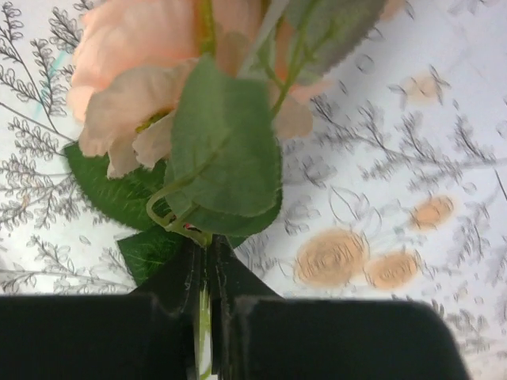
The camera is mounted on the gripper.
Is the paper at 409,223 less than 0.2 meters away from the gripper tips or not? yes
